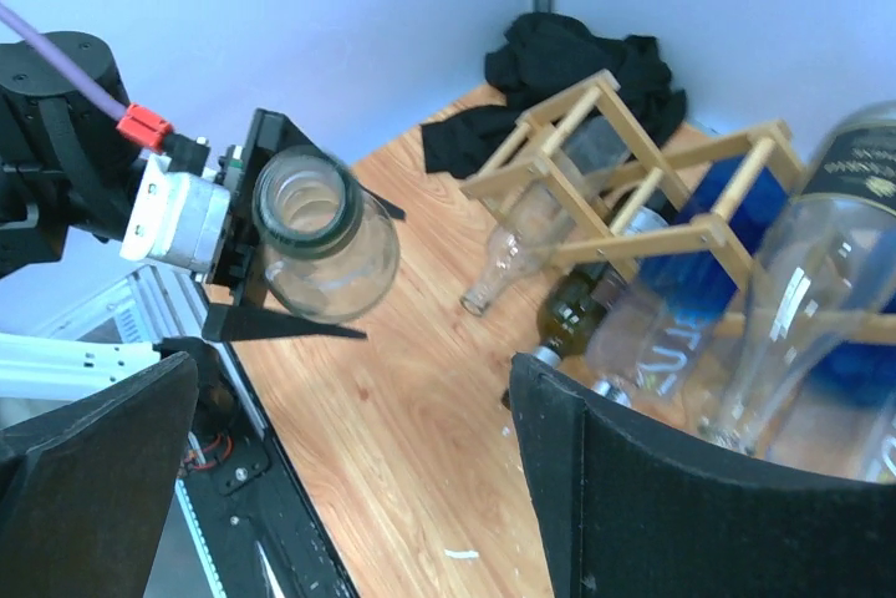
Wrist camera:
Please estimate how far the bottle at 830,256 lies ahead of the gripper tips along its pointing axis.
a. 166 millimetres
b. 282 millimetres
a.

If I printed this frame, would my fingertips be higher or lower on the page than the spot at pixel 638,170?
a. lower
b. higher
a.

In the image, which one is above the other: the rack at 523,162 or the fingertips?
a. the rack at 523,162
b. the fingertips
a.

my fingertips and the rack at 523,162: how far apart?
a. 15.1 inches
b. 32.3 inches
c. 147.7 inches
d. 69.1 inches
a.

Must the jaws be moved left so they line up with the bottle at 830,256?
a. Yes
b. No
b.

